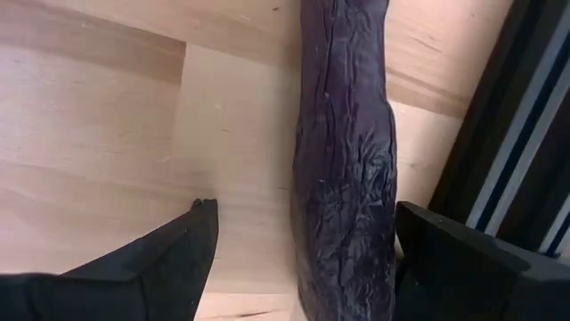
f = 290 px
The forward offset of the black frame rail located at (511,152) from the gripper's fingertips along the tool axis is 21 mm.
My fingers reach the dark eggplant located at (343,160) once I move 8 mm to the right, 26 mm up and 14 mm back.
Centering the claw on the black frame rail located at (511,152) means moving it 88 mm to the right and 16 mm up.
